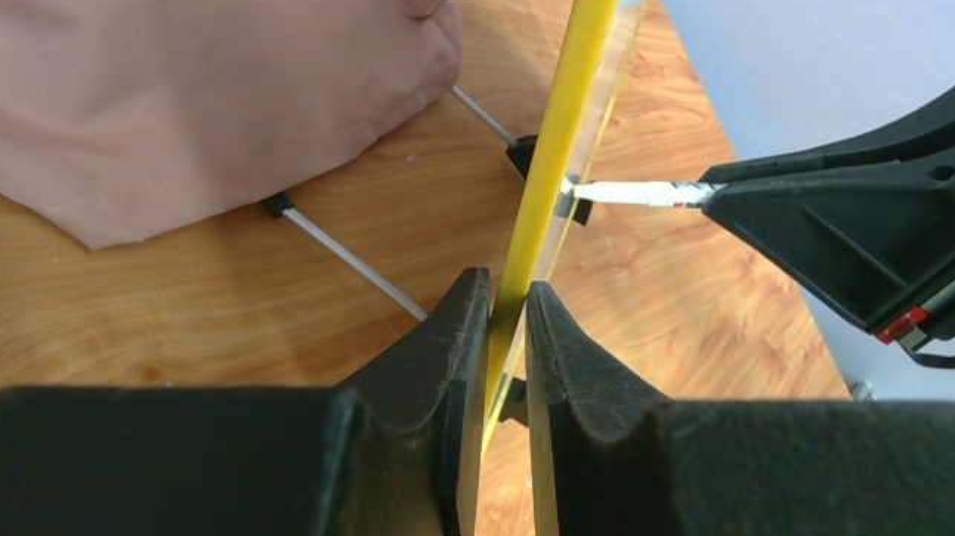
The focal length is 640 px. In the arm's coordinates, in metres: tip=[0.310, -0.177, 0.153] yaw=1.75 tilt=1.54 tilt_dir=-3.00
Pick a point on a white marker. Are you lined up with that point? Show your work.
White marker: at (670, 195)
Going straight down, the gripper lands at: (243, 428)
Offset right in the image ≈ 0.087 m
Offset up in the image ≈ 0.079 m
Image right, in the arm's axes = (cos(yaw), sin(yaw)) = (cos(1.75), sin(1.75)) = (-0.178, 0.984)
Image up, in the arm's axes = (-sin(yaw), cos(yaw)) = (-0.984, -0.178)
Move = offset right * image right + offset up * image up = 0.087 * (-0.178, 0.984) + 0.079 * (-0.984, -0.178) = (-0.093, 0.072) m
New position = tip + move = (0.310, -0.177) + (-0.093, 0.072) = (0.217, -0.105) m
Length of the move = sqrt((-0.093)^2 + 0.072^2) = 0.118 m
Lined up (within 0.02 m)? 0.118 >= 0.02, so no
